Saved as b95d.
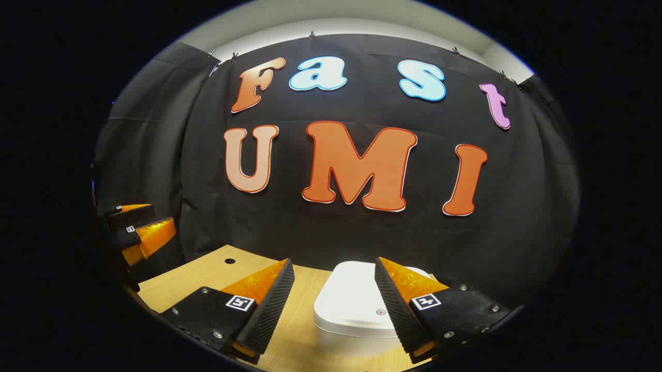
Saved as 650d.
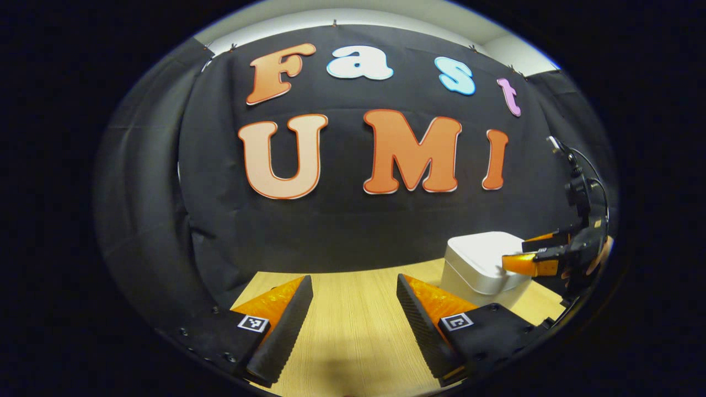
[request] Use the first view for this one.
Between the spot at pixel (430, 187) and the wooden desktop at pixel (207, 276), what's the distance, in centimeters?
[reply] 99.0 cm
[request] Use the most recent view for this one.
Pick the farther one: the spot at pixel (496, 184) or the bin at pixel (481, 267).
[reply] the spot at pixel (496, 184)
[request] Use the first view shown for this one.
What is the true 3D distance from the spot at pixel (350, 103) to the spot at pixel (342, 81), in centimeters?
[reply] 10.8 cm
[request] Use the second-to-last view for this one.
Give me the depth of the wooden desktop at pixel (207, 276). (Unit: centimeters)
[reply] 48.8 cm
